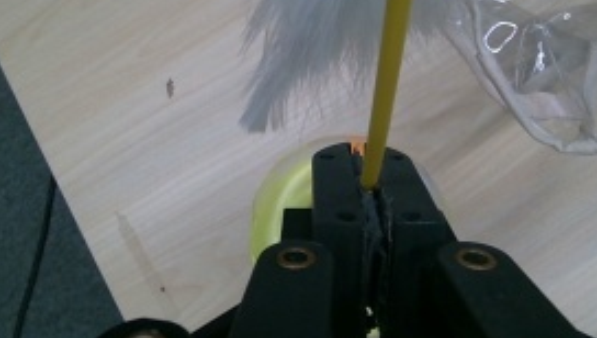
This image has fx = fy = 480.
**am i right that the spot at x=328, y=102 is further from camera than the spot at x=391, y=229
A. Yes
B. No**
A

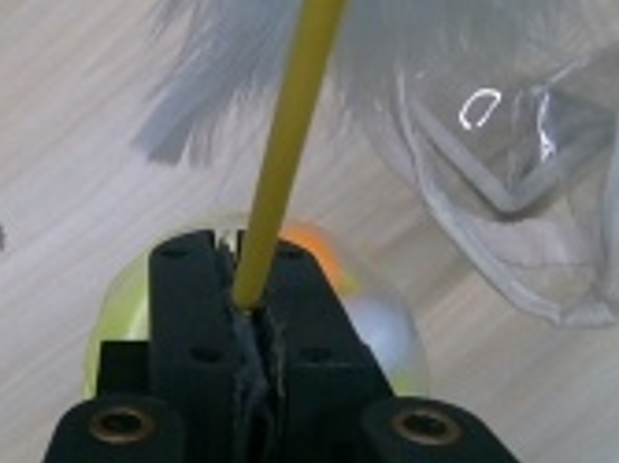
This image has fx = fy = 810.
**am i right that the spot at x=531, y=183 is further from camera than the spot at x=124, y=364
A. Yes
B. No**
A

